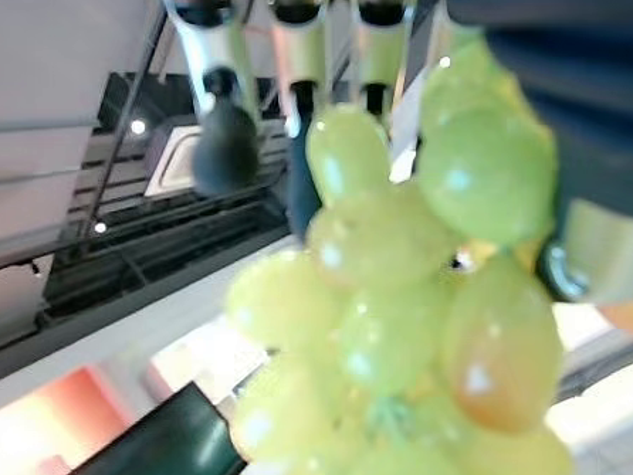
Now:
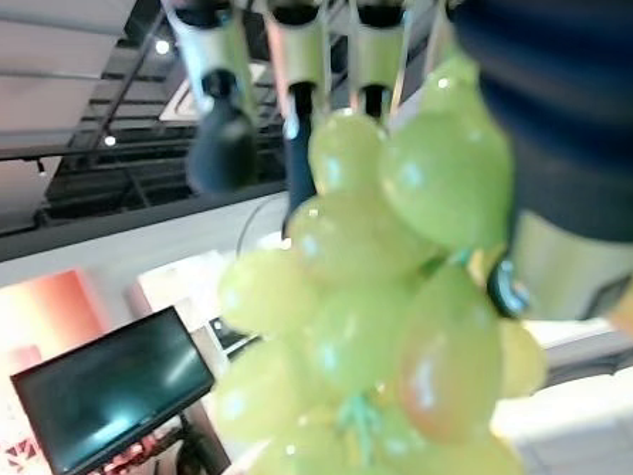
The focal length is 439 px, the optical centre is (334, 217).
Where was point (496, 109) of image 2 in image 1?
on the gripper
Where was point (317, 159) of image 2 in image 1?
on the gripper
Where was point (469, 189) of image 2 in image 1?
moved
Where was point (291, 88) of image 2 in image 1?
on the gripper
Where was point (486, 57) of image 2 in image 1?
on the gripper
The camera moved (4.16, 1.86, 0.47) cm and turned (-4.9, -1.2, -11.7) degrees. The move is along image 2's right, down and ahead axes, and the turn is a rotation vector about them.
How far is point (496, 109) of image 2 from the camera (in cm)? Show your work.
Same point in image 1: it moves with the camera, so can't triangulate
Depth by eye ≈ 6.7 cm
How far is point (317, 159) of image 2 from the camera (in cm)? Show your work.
Same point in image 1: it moves with the camera, so can't triangulate
Depth by eye ≈ 11.7 cm
